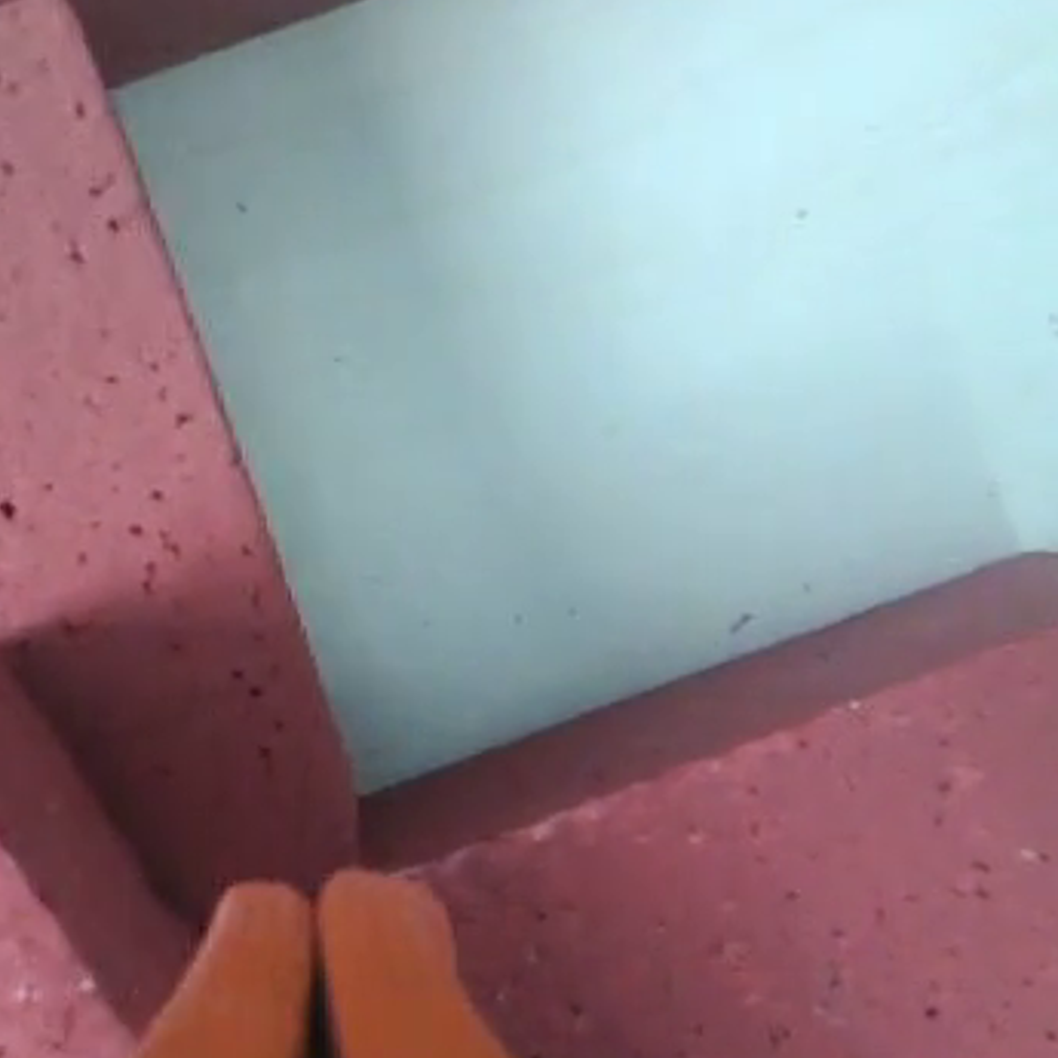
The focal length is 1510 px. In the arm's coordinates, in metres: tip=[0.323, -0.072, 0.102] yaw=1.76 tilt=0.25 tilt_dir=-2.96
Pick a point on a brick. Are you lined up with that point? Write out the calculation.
Brick: pixel (897, 933)
Where the gripper would land: (313, 779)
Error right in the picture ≈ 0.076 m
Error up in the picture ≈ -0.019 m
Picture right, in the arm's axes = (cos(yaw), sin(yaw)) = (cos(1.76), sin(1.76)) = (-0.188, 0.982)
Picture up, in the arm's axes = (-sin(yaw), cos(yaw)) = (-0.982, -0.188)
Move = error right * picture right + error up * picture up = 0.076 * (-0.188, 0.982) + (-0.019) * (-0.982, -0.188) = (0.004, 0.078) m
Goal = tip + move = (0.323, -0.072) + (0.004, 0.078) = (0.327, 0.006) m
Distance to move = sqrt(0.004^2 + 0.078^2) = 0.078 m
Lined up (within 0.02 m)? 0.078 >= 0.02, so no
